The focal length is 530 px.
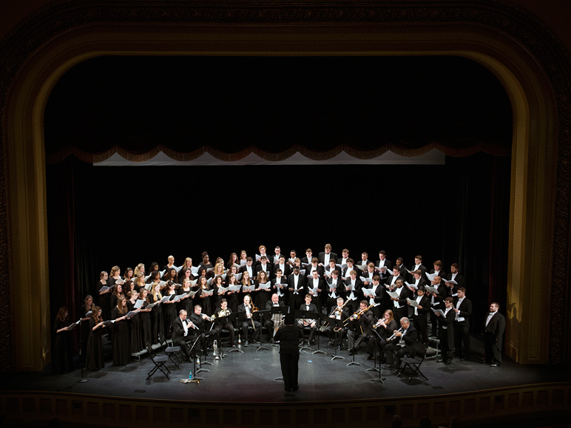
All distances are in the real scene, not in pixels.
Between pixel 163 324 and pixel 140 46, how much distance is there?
18.0ft

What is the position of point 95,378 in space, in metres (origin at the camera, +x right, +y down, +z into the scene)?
(-3.37, 2.91, 9.38)

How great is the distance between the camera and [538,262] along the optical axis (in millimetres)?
9916

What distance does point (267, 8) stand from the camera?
944 centimetres

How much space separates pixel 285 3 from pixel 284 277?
20.5 ft

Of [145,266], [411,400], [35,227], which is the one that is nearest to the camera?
[411,400]

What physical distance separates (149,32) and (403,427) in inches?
311

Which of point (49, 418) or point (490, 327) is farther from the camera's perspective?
point (490, 327)

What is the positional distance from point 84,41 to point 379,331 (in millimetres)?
7596

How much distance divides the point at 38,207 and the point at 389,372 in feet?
23.3

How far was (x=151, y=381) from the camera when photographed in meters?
9.25

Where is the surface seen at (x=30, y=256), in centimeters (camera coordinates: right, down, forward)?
(-465, 77, 966)

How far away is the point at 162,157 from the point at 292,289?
176 inches

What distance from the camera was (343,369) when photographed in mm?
9937

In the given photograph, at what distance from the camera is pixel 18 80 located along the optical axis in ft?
31.1

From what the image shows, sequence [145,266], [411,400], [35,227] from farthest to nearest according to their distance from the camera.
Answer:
[145,266] > [35,227] > [411,400]

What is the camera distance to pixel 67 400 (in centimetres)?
840

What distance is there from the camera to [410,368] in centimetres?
941

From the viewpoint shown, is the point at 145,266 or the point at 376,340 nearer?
the point at 376,340

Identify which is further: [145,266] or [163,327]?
[145,266]

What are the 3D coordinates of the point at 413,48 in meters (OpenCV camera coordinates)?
(2.35, -3.04, 9.76)

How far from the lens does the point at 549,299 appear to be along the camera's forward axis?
988 centimetres

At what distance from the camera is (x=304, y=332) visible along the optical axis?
12.0m
